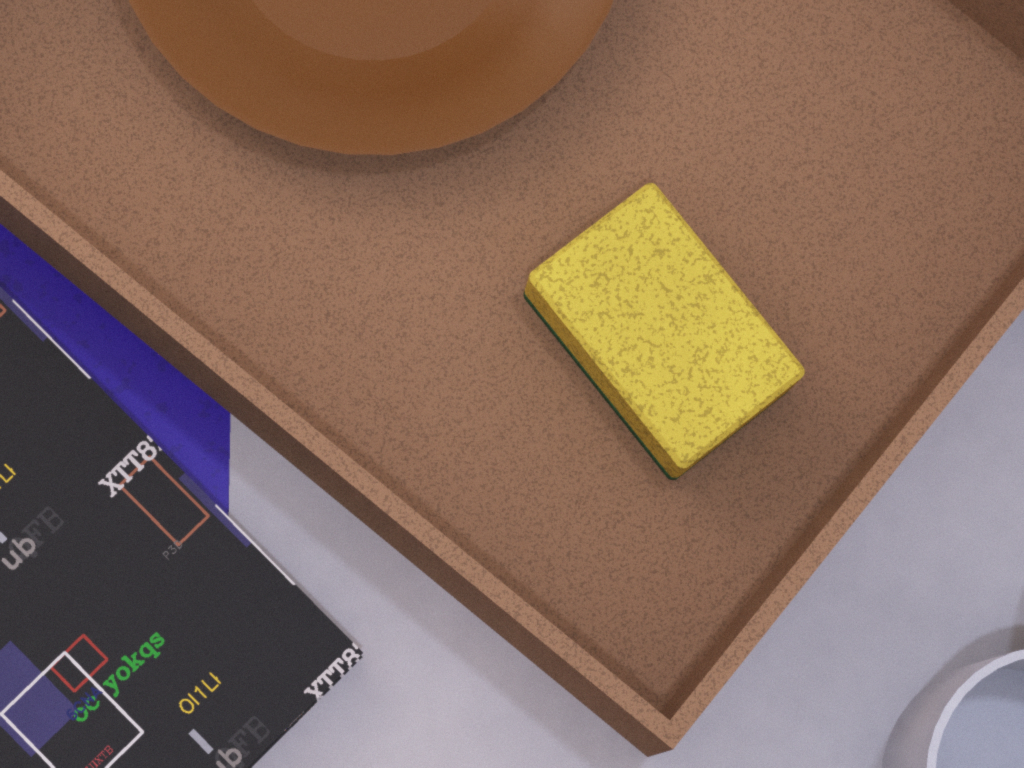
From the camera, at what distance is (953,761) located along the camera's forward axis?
951 millimetres

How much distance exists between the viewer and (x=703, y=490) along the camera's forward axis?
963 mm

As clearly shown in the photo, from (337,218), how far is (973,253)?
23.6 centimetres

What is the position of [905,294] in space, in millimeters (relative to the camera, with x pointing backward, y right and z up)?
(-980, 146, 33)

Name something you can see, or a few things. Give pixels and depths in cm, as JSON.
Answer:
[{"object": "sponge", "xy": [661, 331], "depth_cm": 93.7}]

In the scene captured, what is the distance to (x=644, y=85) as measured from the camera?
98.8 centimetres

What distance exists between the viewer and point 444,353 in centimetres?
96.6

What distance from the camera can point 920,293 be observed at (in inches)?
38.61

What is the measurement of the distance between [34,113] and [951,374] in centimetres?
34.6

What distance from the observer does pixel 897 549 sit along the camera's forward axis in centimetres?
96.7

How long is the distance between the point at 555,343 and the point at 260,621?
5.87 inches

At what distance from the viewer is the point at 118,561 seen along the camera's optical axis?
36.47 inches

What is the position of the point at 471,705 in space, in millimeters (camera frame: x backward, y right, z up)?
(-947, -14, -115)

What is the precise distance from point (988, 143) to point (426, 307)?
8.67 inches

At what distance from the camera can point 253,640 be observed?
924mm
